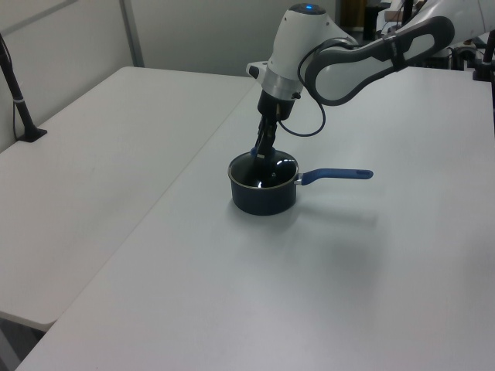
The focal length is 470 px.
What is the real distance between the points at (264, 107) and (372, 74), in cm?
24.9
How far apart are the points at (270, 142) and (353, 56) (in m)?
0.263
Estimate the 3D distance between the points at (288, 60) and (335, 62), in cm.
12.2
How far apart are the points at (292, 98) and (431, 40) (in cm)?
28.8
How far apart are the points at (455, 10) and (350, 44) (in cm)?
18.4
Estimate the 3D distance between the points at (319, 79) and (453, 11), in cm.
24.4
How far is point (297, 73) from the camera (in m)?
0.932
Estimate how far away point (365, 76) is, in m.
0.826
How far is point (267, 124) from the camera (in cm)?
100.8
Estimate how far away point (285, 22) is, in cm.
89.1
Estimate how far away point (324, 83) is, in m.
0.834
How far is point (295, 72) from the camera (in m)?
0.930
